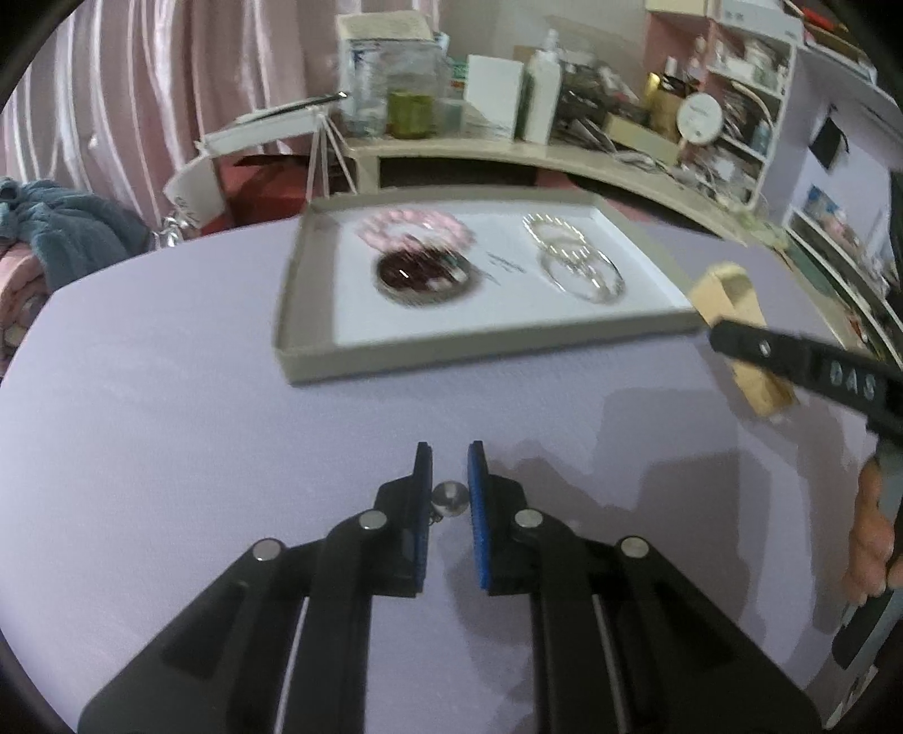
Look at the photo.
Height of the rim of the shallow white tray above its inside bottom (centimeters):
2.4
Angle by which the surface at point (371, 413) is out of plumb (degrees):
90
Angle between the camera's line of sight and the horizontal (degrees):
49
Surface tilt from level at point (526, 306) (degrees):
2
